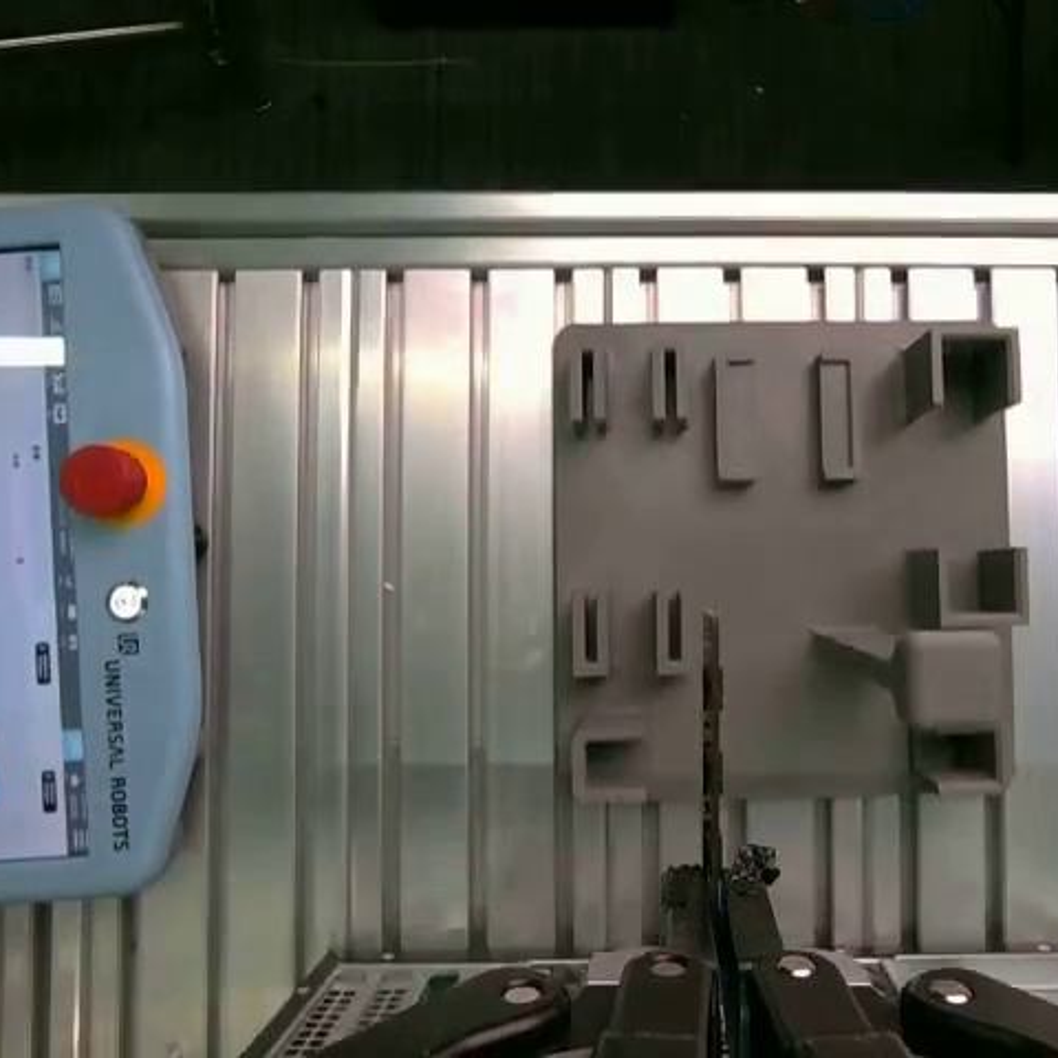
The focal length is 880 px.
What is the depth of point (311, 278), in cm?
41.0
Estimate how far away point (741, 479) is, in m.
0.389
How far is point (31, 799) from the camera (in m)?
0.366
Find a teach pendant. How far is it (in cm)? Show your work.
Pixel: (54, 554)
Edges: (78, 203), (78, 898)
Size in the image = 898 − 203 = 695 px
Physical size ≈ 29.3 cm
Distance from the camera = focal length × physical size ÷ size in the image = 880 × 29.3 ÷ 695 = 37.1 cm
